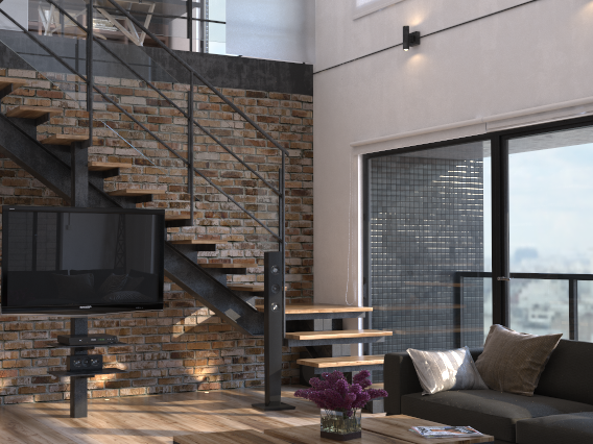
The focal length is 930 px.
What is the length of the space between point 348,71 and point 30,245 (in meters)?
3.33

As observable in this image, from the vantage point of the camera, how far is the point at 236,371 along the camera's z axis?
813 centimetres

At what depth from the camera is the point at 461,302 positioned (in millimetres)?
6998

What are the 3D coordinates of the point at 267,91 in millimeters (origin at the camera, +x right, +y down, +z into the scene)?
(-263, -1184, 8397)

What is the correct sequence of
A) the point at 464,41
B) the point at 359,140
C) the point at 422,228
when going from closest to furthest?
the point at 464,41
the point at 422,228
the point at 359,140

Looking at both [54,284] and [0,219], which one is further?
[0,219]

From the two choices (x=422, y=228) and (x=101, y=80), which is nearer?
(x=101, y=80)

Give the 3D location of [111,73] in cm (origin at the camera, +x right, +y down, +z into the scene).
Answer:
(-133, -107, 659)

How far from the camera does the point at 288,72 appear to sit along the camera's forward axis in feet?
28.0

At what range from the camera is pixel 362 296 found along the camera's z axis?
801cm

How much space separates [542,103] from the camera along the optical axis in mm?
6286

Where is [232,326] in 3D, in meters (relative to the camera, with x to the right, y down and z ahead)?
(-0.57, 0.92, 8.12)

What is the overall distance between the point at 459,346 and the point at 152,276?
234 cm

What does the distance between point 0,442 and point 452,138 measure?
3.85 m

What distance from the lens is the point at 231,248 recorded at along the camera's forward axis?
815 centimetres

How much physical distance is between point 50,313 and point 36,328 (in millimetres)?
970

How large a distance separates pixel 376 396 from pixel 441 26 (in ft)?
12.6

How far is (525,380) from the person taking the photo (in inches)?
213

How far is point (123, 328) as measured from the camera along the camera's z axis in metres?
7.59

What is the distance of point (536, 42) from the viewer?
635 centimetres

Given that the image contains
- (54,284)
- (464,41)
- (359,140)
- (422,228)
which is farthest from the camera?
(359,140)

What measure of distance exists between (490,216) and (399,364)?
170cm
